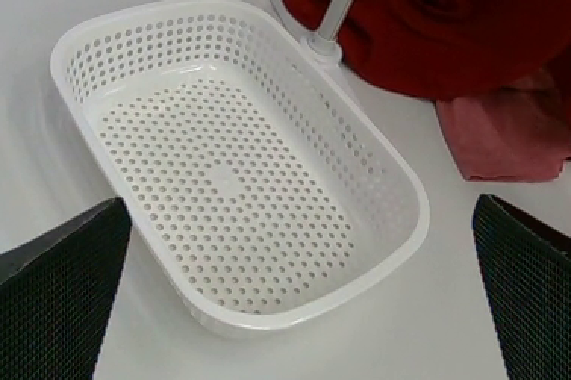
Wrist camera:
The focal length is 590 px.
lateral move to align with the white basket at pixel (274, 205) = 2.7 centimetres to the left.
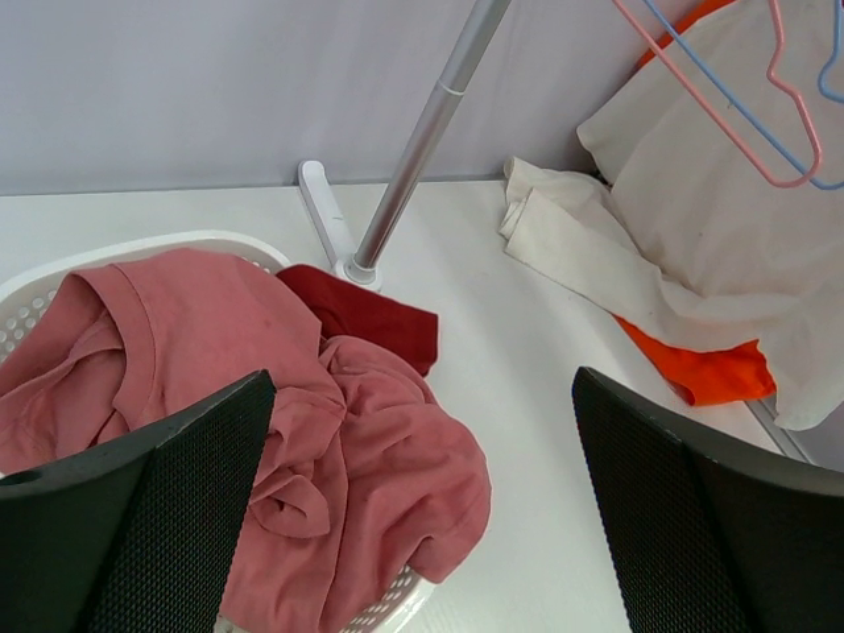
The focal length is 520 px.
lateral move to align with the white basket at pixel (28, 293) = 29.2 centimetres to the left.
